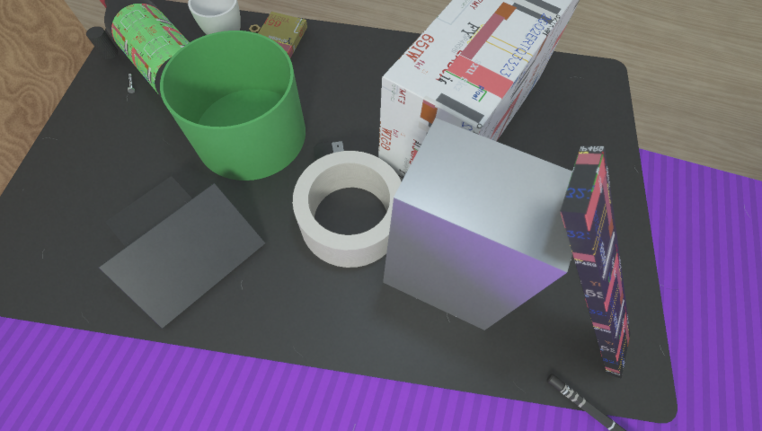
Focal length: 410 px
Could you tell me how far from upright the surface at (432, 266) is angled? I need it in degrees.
0
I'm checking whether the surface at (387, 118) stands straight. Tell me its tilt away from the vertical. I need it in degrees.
0
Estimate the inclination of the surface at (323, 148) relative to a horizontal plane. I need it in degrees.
1
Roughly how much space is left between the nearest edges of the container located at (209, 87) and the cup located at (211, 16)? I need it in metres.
0.083
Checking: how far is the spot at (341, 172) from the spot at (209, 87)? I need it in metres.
0.185
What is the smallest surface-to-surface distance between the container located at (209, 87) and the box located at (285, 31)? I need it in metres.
0.057
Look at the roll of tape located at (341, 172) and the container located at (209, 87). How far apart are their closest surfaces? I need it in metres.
0.044
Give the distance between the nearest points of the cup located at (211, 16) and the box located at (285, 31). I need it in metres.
0.026
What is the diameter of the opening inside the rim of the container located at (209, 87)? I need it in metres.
0.117
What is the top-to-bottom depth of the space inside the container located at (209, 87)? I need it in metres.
0.080
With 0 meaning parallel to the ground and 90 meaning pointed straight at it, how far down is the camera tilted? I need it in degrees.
64
